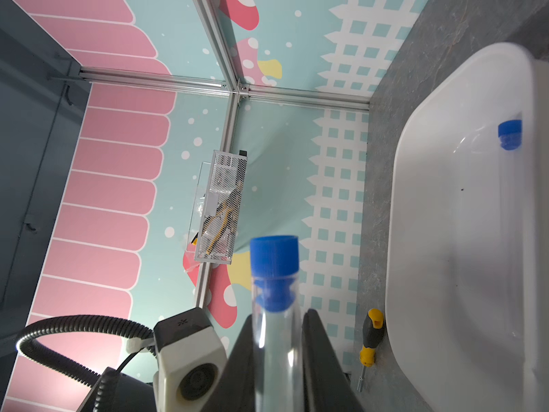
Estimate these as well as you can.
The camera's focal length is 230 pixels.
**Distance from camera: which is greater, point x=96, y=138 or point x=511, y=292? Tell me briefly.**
Ranking point x=96, y=138 and point x=511, y=292 by depth, the farther comes out as point x=96, y=138.

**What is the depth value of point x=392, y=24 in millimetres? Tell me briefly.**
Measured from the camera, point x=392, y=24 is 465 millimetres away.

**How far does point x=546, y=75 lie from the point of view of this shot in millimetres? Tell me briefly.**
Point x=546, y=75 is at a depth of 126 millimetres.

